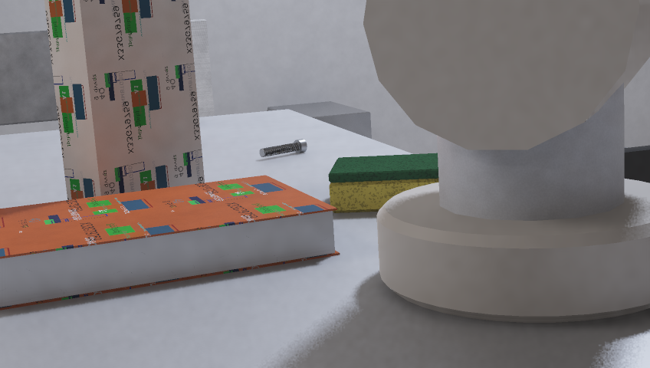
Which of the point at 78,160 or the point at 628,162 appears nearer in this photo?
the point at 78,160

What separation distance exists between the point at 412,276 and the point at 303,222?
0.100 m

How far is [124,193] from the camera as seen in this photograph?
21.52 inches

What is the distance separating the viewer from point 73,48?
0.542 m

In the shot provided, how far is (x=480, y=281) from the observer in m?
0.355

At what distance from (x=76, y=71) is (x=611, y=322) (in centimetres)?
34.6

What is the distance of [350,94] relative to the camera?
4484mm

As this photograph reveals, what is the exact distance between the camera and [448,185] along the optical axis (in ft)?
1.303

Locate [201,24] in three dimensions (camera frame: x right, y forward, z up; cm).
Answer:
(-30.7, 226.9, 39.7)

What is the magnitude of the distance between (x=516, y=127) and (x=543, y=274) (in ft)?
0.187

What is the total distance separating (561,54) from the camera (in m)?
0.337

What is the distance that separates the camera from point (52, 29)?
55.1 cm

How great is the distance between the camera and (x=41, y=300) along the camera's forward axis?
422 mm

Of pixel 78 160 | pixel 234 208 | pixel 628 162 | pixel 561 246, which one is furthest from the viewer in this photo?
pixel 628 162

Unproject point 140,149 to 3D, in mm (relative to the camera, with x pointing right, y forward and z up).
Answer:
(-117, 575, 22)

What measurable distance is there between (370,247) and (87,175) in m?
0.189

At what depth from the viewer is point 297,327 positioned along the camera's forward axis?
0.366 m

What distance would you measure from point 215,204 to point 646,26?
0.796 ft

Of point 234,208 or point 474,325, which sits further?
point 234,208

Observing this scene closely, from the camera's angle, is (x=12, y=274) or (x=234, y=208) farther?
(x=234, y=208)

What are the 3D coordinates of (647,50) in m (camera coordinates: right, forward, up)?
(0.140, 0.394, 0.058)

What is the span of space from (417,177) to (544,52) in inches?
8.90

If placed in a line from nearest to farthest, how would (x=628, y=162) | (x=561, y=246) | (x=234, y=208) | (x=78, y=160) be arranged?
(x=561, y=246) < (x=234, y=208) < (x=78, y=160) < (x=628, y=162)
